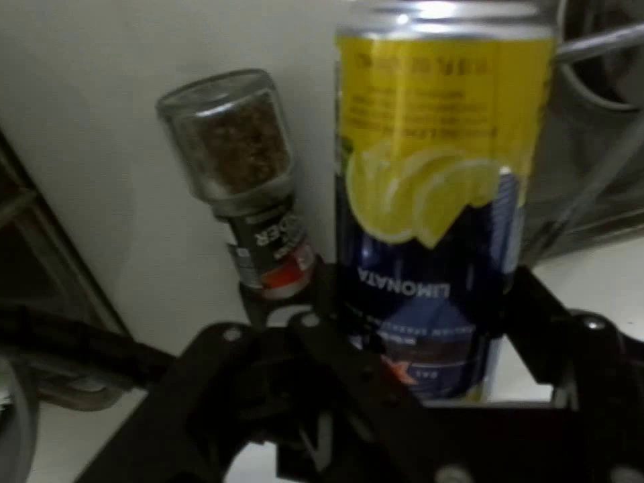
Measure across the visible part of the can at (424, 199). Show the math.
True span ≈ 5.0 cm
Endpoints: (336, 199), (523, 200)
Apparent span = √((523 - 336)² + (200 - 199)²) = 187 px
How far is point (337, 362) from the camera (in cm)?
9.9
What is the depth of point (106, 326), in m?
0.25
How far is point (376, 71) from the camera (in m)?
0.12
